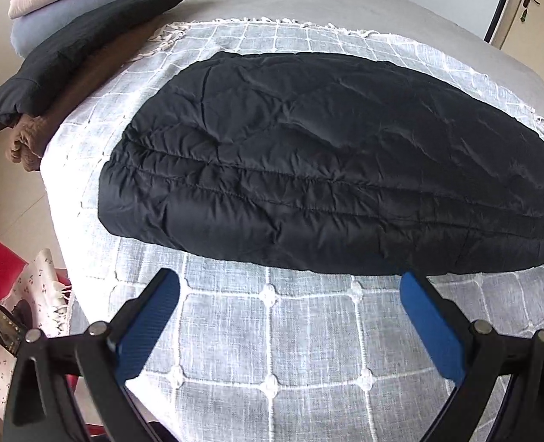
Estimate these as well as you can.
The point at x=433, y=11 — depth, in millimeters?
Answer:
1298
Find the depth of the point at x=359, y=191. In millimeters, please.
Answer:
189
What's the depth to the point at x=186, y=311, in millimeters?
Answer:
206
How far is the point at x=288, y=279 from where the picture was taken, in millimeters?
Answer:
225
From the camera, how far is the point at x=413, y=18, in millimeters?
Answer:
758
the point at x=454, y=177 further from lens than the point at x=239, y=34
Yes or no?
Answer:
no
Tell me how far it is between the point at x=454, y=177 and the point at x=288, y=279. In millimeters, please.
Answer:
174
